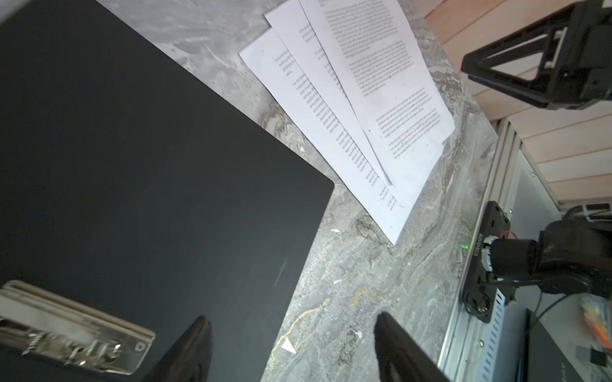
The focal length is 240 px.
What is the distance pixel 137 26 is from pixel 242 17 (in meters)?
0.107

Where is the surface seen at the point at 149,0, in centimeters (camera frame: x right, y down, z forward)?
(-14.9, -16.9, 22.0)

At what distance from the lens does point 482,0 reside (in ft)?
1.501

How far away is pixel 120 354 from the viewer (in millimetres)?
175

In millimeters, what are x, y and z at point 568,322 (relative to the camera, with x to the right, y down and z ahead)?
(584, 274, 576)

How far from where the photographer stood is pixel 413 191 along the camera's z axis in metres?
0.376

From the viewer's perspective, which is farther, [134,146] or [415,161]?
[415,161]

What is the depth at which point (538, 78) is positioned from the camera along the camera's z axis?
21.6 centimetres

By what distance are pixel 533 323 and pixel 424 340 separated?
0.987 feet

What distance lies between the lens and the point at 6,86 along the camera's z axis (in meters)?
0.162

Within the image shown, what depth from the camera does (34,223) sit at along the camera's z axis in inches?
6.35

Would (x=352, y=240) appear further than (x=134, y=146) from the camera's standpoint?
Yes

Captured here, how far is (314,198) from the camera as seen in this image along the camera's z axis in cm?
28.3

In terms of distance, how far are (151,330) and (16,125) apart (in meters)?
0.174

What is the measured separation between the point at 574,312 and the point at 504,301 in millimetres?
311

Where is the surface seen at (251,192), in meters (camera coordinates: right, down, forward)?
(-0.056, 0.002, 0.246)

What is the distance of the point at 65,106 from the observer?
178 millimetres

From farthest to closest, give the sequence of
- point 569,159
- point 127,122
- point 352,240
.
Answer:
point 569,159 > point 352,240 > point 127,122

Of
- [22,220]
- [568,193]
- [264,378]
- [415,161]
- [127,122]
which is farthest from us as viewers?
[568,193]

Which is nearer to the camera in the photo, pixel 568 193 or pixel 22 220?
pixel 22 220

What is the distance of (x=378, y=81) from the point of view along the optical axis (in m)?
0.372

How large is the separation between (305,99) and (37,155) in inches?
9.76

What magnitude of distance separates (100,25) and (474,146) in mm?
584
